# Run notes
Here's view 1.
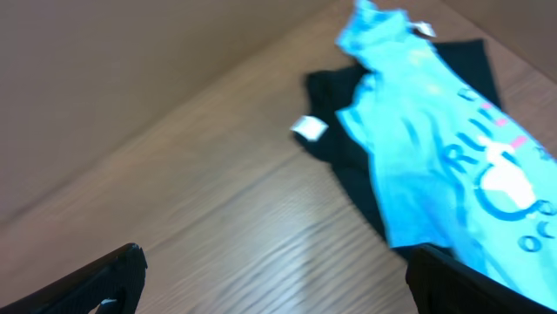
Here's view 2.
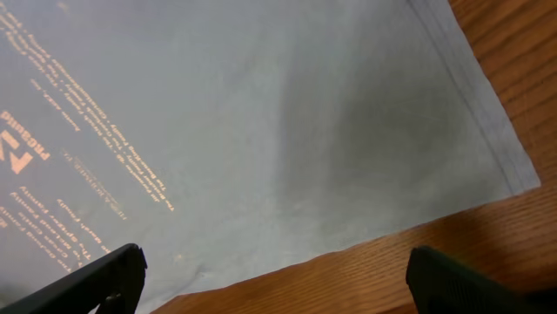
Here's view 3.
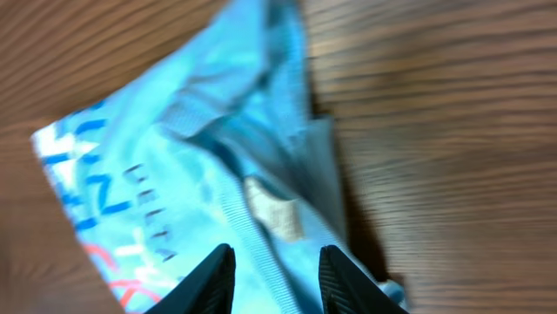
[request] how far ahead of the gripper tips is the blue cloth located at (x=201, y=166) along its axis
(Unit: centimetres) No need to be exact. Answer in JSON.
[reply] {"estimate_cm": 8}
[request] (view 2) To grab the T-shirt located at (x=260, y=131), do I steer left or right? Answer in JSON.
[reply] {"estimate": "left"}
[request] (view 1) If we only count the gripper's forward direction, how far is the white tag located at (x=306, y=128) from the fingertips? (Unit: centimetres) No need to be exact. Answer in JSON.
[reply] {"estimate_cm": 26}
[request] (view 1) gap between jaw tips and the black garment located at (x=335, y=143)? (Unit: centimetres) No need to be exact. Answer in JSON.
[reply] {"estimate_cm": 26}
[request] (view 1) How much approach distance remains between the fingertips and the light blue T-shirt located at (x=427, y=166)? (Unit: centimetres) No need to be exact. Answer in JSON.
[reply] {"estimate_cm": 20}
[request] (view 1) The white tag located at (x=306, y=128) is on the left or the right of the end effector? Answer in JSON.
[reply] {"estimate": "right"}
